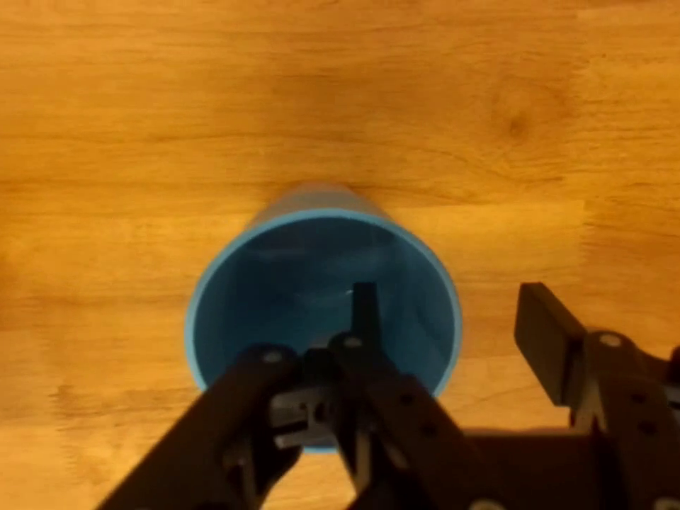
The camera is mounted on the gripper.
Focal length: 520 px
(1) how much behind the spot at (637, 388) is the spot at (197, 120)
A: 7.3 centimeters
B: 11.2 centimeters
Solution: B: 11.2 centimeters
(2) how much behind the spot at (602, 436) is the blue cup at (277, 283)
A: 26.4 centimeters
B: 53.6 centimeters
C: 6.4 centimeters
D: 13.0 centimeters
Solution: D: 13.0 centimeters
(3) how much behind the spot at (227, 76) is the spot at (520, 276)
A: 7.4 centimeters
B: 3.7 centimeters
C: 5.2 centimeters
Solution: B: 3.7 centimeters
